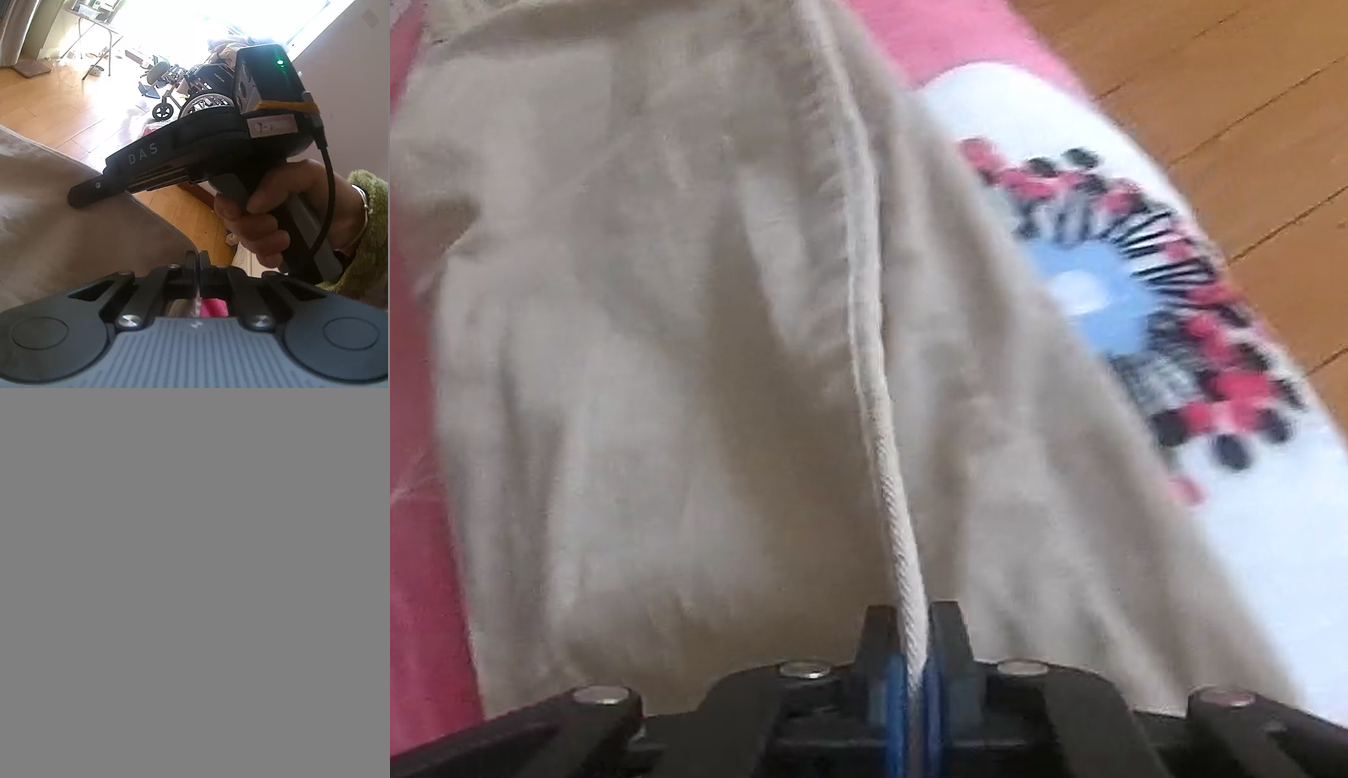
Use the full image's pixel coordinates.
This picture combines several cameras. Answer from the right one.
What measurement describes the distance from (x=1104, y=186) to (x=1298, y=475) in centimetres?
11.3

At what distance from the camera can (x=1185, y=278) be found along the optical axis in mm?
255

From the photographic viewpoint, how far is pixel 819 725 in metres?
0.095

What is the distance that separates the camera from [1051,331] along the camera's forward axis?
0.228m

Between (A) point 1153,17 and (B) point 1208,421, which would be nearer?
(B) point 1208,421

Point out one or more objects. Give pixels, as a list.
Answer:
- beige garment [663,286]

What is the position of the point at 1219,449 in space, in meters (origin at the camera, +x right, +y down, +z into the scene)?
(0.083, 0.014, 0.214)

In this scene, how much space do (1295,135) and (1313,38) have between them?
0.131 metres

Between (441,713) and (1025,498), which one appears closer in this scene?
(1025,498)

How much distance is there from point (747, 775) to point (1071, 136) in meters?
0.264

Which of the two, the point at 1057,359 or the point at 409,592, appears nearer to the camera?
the point at 1057,359

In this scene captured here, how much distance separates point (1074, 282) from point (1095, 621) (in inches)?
3.88

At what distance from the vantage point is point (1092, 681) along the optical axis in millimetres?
96

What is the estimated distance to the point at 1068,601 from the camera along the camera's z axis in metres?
0.191

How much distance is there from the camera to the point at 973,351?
0.227 meters

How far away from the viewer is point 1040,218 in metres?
0.268

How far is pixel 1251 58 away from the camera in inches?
34.80

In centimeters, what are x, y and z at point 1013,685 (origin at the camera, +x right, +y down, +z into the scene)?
(1.6, 3.2, 9.9)
